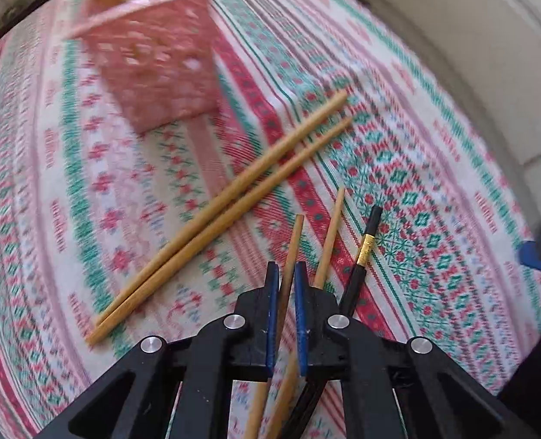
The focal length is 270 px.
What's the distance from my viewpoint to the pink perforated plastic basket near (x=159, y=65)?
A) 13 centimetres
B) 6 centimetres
A
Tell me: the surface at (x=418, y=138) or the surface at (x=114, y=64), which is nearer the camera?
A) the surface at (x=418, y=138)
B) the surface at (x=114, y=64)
B
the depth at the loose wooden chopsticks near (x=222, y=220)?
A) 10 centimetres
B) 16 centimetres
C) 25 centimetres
B
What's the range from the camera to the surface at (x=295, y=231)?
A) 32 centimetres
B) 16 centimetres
B
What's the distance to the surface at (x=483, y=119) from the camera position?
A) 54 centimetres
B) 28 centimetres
A
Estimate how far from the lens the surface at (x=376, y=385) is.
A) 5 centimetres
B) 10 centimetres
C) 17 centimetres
A
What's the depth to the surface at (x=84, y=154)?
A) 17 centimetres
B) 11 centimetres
A
